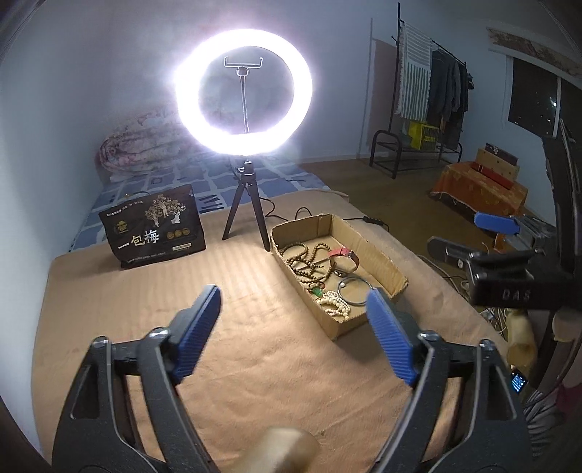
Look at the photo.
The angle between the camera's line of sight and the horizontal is 37°.
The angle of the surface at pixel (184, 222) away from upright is 18°.
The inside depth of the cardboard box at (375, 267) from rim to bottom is 5.8 centimeters.
